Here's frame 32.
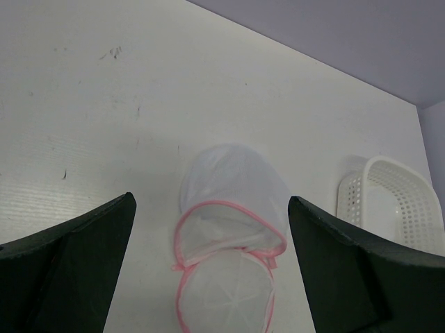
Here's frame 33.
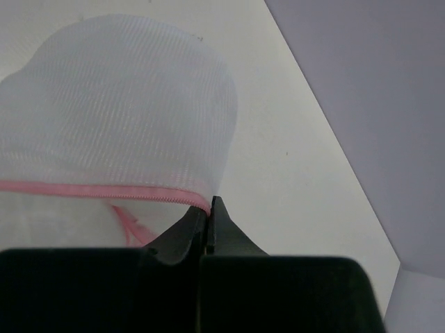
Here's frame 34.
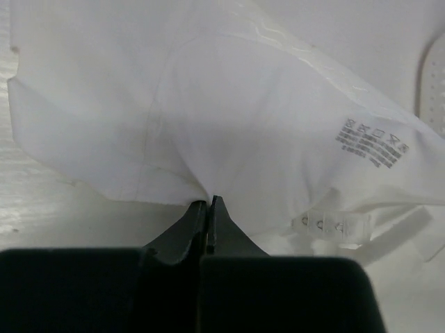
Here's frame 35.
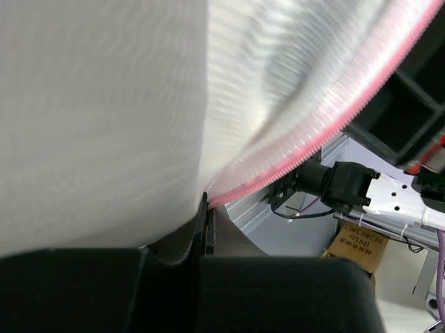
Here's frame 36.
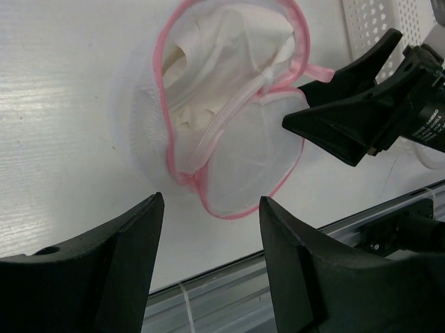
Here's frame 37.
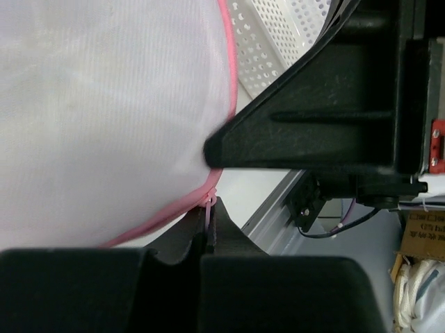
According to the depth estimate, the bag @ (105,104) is 4.3 inches from the camera.
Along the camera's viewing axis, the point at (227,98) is 5.0 inches out.
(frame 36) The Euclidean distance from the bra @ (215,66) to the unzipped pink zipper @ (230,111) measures 1.5 inches.
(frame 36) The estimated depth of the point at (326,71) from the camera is 9.7 inches.
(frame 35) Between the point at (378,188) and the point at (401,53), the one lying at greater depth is the point at (378,188).
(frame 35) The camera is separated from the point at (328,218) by 31.7 inches.
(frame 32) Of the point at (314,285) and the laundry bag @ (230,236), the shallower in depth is the point at (314,285).
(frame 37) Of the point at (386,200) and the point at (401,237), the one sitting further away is the point at (401,237).
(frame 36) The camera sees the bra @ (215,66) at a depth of 8.6 inches.
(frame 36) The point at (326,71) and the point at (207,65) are 4.4 inches apart.
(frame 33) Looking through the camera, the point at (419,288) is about 30.8 inches away.
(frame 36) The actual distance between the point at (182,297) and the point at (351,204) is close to 11.7 inches.
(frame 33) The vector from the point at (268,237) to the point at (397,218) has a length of 16.4 inches.
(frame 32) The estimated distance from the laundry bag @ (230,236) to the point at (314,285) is 13.3 inches.
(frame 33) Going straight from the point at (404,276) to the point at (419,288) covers 2.0 inches.
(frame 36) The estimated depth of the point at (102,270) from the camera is 3.0 inches.
